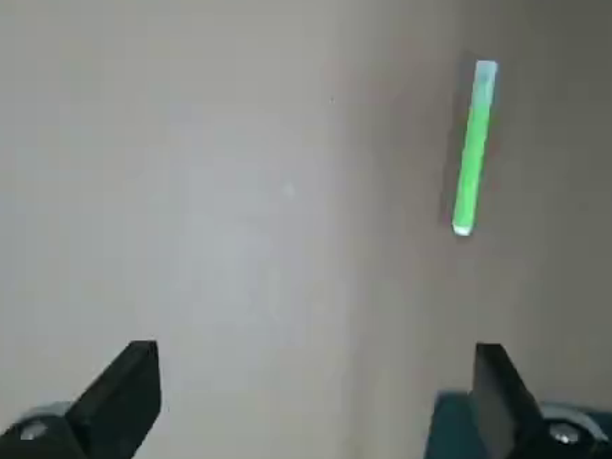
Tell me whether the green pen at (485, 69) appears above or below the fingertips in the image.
In the image, the green pen at (485, 69) is above the fingertips.
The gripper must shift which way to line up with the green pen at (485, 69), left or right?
Easy: right.
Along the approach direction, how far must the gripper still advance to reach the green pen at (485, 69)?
About 261 millimeters.
